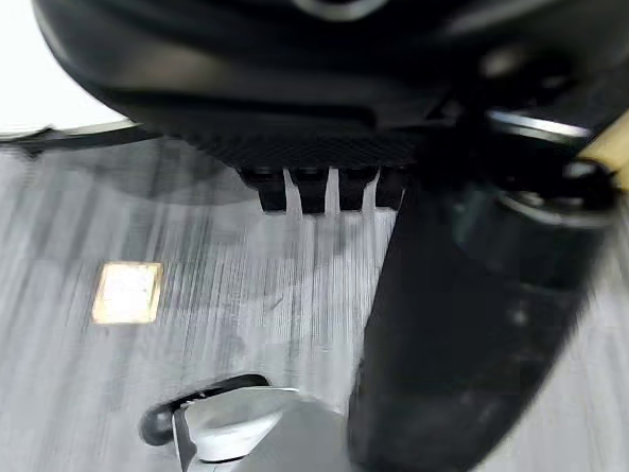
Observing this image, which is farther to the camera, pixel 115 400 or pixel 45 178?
pixel 45 178

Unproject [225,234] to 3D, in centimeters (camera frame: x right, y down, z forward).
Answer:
(-18.9, -0.1, 69.9)

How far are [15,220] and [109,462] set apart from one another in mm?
531

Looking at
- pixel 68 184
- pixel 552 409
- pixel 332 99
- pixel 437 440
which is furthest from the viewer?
pixel 68 184

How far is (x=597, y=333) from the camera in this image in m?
0.622

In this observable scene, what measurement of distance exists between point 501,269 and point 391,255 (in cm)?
2.5

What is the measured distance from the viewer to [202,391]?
0.563 meters

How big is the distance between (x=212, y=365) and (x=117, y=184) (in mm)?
458

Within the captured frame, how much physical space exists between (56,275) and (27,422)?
265 millimetres

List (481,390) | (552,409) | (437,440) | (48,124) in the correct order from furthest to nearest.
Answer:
(552,409), (48,124), (437,440), (481,390)

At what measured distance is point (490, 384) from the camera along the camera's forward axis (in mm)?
80

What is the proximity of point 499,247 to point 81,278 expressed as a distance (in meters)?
0.781

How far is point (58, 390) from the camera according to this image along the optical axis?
57.8 cm

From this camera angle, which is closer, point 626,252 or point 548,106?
point 548,106

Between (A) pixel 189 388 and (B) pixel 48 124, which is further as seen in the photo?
(A) pixel 189 388

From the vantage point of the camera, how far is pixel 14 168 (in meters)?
0.769

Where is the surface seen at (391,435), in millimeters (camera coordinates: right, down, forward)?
(29, 74, 115)

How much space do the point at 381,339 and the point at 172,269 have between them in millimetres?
654

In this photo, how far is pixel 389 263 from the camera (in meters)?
0.082

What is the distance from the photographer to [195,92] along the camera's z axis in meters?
0.047

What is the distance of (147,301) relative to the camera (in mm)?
641

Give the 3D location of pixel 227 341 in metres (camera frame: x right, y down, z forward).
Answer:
(-0.164, 0.200, 0.611)

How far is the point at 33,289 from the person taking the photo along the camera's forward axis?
65.1cm
